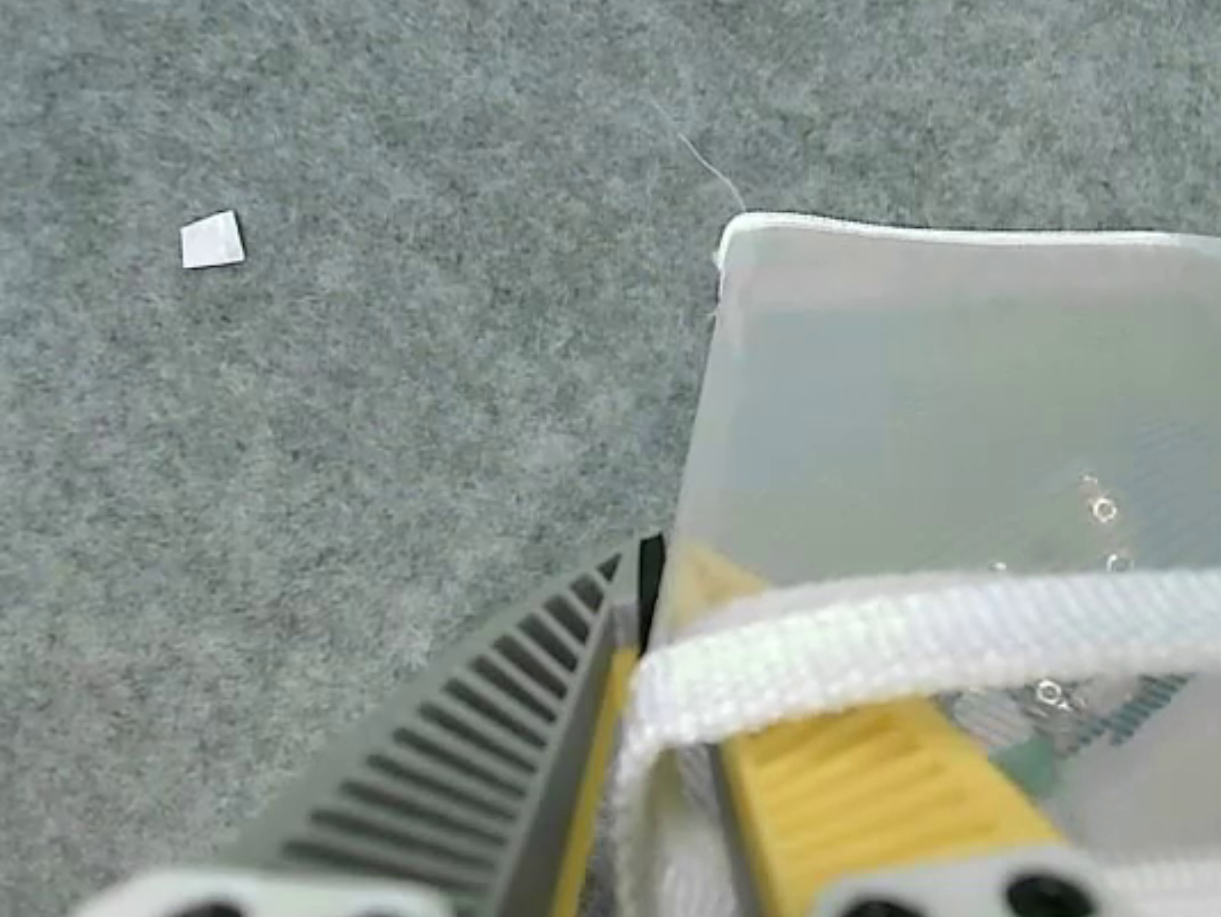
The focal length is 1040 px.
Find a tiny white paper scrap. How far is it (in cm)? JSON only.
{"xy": [213, 243], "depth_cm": 26.1}
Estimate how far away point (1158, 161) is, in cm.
28.8
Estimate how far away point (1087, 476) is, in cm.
20.3
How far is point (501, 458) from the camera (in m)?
0.27
